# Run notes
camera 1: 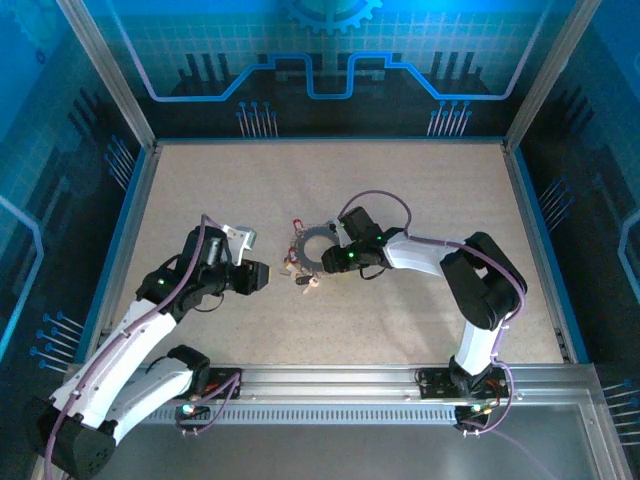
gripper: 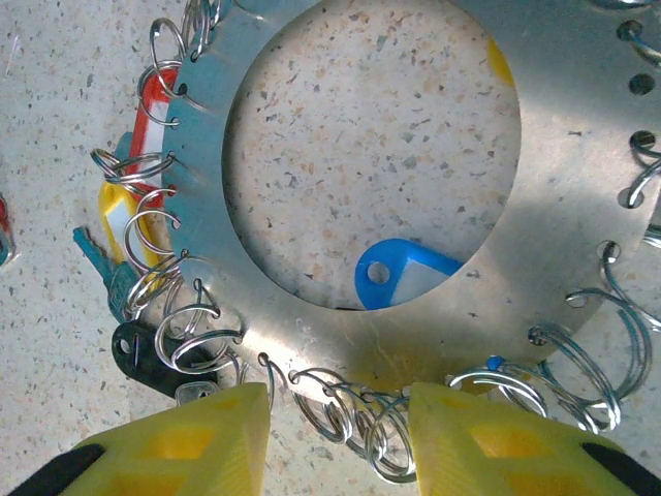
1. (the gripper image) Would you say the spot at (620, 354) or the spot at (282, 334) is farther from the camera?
spot at (282, 334)
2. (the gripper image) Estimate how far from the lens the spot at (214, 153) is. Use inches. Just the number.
5.2
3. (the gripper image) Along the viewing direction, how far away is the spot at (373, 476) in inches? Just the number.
4.5
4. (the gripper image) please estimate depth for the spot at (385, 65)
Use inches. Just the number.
4.5
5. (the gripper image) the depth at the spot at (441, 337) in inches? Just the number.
4.0
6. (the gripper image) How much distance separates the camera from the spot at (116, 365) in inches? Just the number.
6.2
